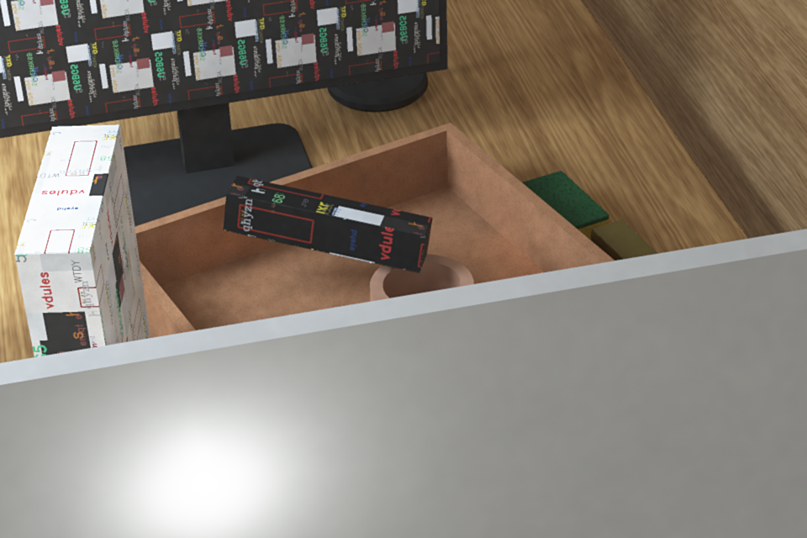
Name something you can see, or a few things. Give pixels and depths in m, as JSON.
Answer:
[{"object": "monitor", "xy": [200, 76], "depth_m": 1.914}]

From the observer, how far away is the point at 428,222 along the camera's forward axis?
1.75 meters

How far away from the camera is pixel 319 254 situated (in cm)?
186.8

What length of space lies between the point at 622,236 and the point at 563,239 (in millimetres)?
65

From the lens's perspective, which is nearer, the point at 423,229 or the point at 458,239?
the point at 423,229

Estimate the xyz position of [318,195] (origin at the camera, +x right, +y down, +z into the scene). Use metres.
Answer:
(-0.084, -0.072, 1.763)

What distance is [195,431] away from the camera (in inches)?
41.78

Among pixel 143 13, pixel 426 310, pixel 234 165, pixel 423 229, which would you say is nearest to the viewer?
pixel 426 310

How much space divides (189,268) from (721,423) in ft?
2.65

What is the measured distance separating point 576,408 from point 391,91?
3.399 ft

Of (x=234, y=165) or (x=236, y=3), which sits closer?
(x=236, y=3)

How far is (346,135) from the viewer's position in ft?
6.77

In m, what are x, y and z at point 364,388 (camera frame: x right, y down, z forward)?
(-0.023, 0.072, 1.073)

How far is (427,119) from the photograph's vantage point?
6.848ft

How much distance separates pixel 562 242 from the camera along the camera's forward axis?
1775 mm

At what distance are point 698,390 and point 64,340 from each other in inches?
20.95

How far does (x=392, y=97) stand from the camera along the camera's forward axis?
2097mm

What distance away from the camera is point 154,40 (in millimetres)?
1876
